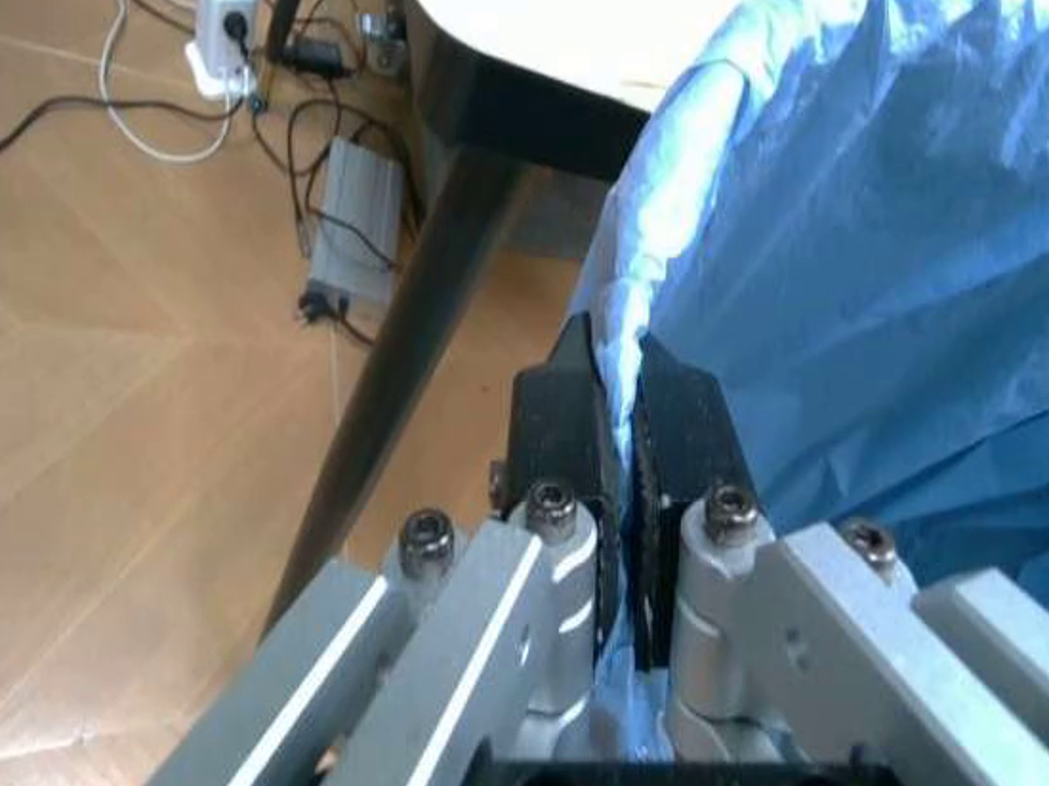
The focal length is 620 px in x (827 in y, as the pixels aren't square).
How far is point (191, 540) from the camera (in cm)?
79.1
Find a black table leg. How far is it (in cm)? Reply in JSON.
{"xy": [468, 216], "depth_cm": 37.3}
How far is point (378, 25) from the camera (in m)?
1.252
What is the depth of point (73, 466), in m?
0.761
